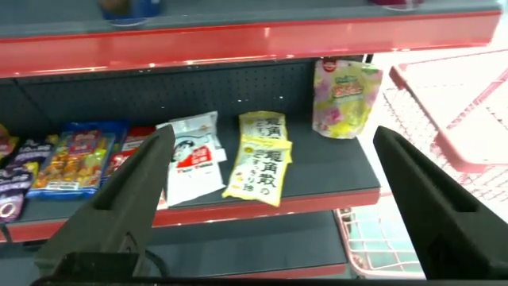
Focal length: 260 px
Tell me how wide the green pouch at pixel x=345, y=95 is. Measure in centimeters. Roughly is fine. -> roughly 16 cm
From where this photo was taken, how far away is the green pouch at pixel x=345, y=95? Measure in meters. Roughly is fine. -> roughly 0.67 m
